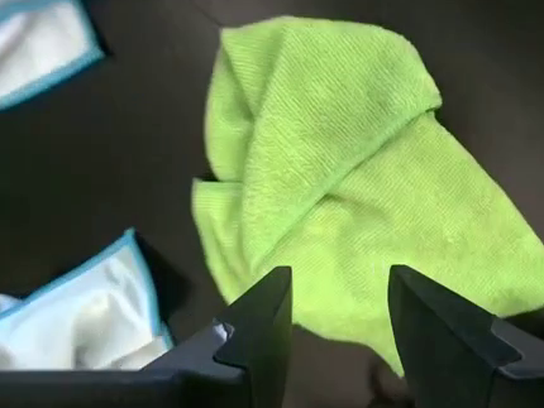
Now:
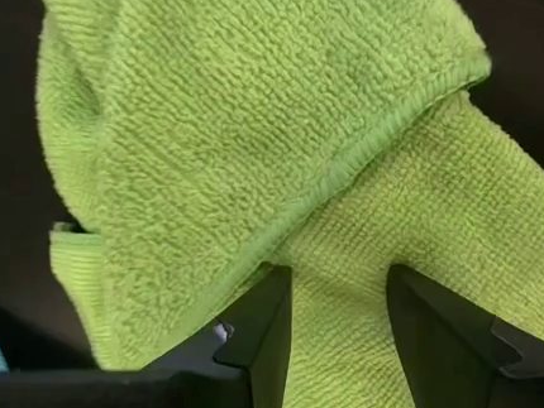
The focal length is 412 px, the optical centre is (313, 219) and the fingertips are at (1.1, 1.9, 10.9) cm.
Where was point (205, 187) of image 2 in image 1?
[303, 152]
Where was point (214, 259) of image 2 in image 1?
[304, 189]
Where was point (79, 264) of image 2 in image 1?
[211, 199]
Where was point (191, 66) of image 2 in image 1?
[302, 94]
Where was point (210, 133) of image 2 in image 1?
[308, 126]
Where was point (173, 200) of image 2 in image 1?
[286, 158]
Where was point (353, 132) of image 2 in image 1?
[378, 128]
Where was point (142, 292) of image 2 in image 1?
[264, 206]
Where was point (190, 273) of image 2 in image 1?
[290, 197]
